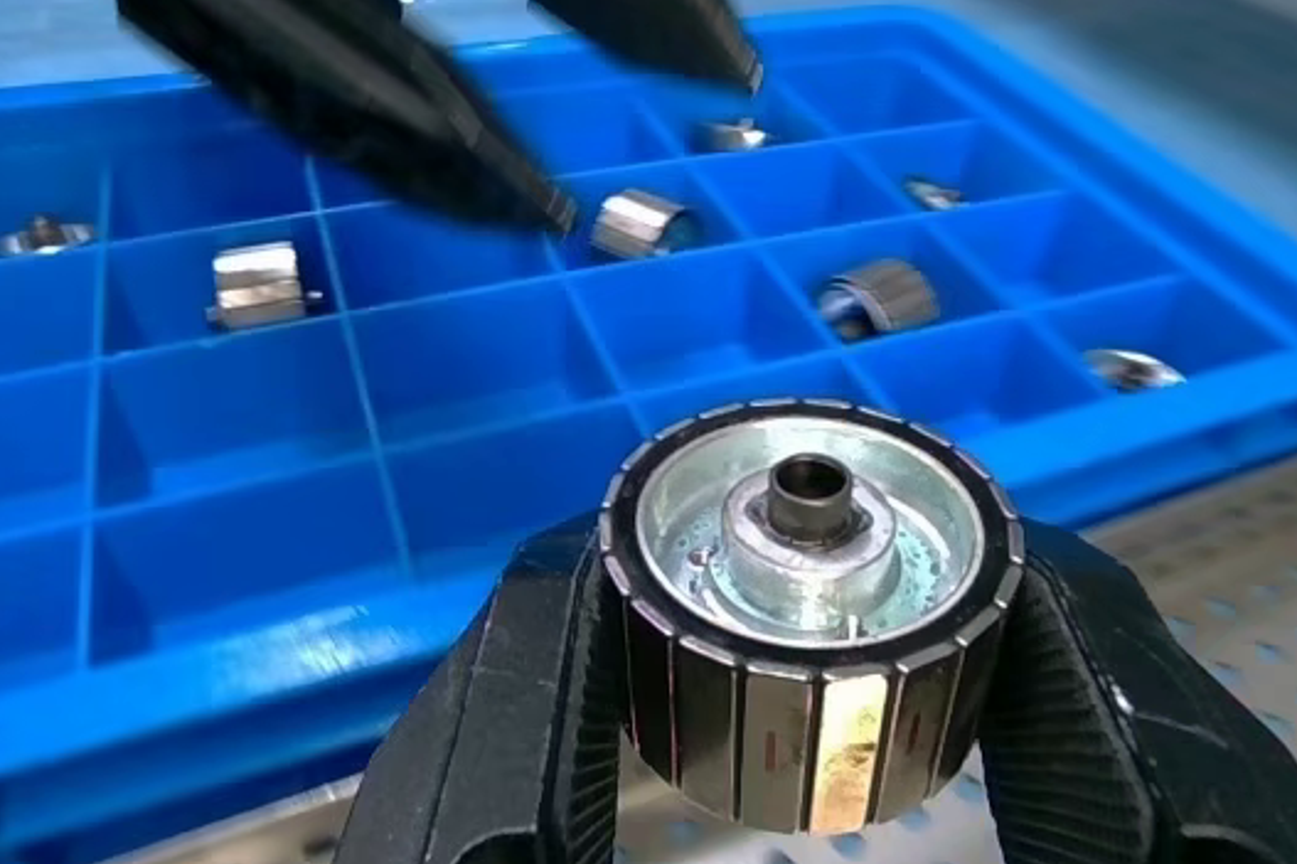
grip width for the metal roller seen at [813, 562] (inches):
1
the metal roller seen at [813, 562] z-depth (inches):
3
